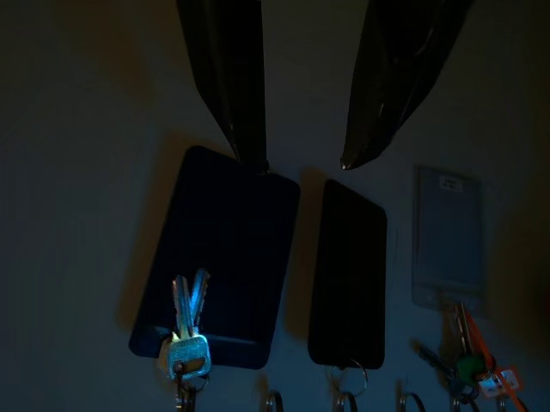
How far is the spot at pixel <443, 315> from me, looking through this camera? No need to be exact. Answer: It's about 211mm away.
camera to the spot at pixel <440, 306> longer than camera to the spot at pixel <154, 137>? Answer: yes
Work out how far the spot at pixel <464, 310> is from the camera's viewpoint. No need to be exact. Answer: Around 206mm.
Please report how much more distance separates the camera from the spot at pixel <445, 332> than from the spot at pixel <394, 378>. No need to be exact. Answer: Roughly 28mm farther from the camera.
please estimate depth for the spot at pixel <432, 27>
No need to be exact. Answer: It's about 63mm away.
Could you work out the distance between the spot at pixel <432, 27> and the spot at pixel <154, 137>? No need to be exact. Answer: About 134mm.
